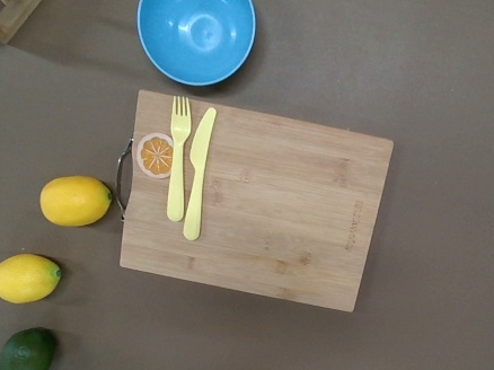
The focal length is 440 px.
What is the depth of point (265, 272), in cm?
59.6
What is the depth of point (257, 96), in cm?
55.9
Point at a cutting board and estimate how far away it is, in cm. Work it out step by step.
Location: (256, 210)
Edges: (132, 178), (374, 226)
Size in the image = sqrt((374 - 132)^2 + (226 - 178)^2) = 247 px
Real size ≈ 32.3 cm
Depth = focal length * real size / size in the image = 440 * 32.3 / 247 = 57.5 cm
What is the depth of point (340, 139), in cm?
55.6
